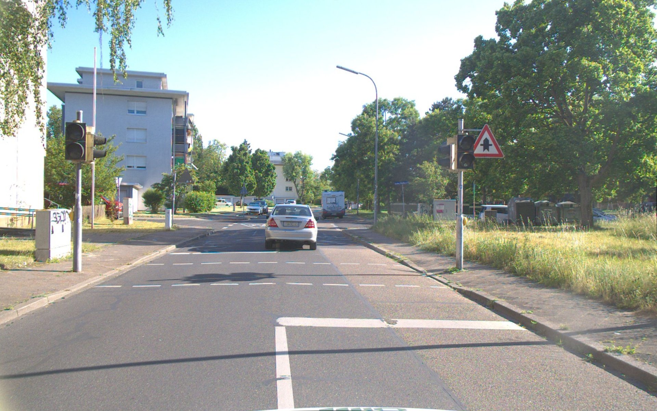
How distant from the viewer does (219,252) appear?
672 inches

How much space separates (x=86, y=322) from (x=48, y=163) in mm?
29141

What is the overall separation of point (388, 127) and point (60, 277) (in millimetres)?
46925

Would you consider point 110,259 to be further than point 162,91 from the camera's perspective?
No

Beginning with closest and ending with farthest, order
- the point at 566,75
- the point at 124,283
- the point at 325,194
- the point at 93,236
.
the point at 124,283
the point at 93,236
the point at 566,75
the point at 325,194

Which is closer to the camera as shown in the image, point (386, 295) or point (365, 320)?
point (365, 320)

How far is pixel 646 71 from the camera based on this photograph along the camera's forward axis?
2952 cm

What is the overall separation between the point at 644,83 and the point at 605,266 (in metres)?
20.7

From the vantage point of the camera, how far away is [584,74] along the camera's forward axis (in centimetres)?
2598

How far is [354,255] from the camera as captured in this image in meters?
16.7

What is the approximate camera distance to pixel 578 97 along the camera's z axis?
3387cm

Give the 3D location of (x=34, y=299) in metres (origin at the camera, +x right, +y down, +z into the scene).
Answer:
(-4.65, 1.44, 8.58)

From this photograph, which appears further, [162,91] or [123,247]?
[162,91]

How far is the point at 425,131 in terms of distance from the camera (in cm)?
4655

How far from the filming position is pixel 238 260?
48.2 feet

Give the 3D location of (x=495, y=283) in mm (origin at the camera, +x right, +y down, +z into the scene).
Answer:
(3171, 1517, 10819)

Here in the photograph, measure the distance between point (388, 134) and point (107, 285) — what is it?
145 feet

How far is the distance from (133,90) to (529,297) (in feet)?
181

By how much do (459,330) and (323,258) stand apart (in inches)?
346

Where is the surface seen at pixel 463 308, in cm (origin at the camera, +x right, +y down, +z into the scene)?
(199, 156, 851)

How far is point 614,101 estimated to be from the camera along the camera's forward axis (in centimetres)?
2546

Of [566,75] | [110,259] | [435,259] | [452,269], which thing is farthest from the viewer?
[566,75]

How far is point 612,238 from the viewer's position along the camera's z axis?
62.7ft
